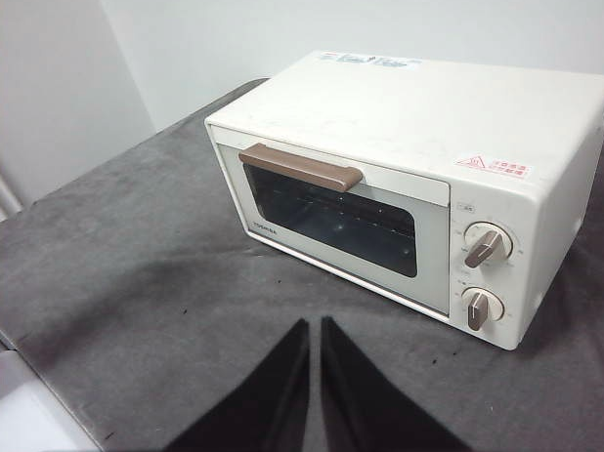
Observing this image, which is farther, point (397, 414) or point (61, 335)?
point (61, 335)

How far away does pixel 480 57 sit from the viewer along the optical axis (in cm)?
72.5

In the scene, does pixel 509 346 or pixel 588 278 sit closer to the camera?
pixel 509 346

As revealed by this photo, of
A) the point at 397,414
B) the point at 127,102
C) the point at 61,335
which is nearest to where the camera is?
the point at 397,414

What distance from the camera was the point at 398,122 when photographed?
0.409m

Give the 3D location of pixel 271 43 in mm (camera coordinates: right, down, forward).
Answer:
(-69, -410, 994)

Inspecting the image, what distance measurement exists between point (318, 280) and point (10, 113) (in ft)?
4.034

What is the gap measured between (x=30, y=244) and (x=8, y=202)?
2.653 feet

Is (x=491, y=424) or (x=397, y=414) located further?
(x=491, y=424)

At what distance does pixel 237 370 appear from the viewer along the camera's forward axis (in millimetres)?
476

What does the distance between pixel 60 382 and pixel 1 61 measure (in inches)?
44.56

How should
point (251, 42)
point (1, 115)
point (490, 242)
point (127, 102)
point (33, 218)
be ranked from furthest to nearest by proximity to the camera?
point (127, 102) > point (1, 115) > point (251, 42) > point (33, 218) > point (490, 242)

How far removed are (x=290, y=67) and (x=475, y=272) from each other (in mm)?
357

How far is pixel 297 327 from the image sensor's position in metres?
0.123

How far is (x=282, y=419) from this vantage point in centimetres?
7.8

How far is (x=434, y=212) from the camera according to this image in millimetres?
363

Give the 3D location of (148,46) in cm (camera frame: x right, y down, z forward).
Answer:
(-45.3, -53.1, 132.0)

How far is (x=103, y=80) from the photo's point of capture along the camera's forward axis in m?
1.461

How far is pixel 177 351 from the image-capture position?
1.676ft

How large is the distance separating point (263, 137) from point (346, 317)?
0.726 ft

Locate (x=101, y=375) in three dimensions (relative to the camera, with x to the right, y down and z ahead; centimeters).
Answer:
(-22.6, 16.9, 50.6)

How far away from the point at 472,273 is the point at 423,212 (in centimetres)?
6.7

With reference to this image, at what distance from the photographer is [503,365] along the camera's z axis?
42.1 centimetres
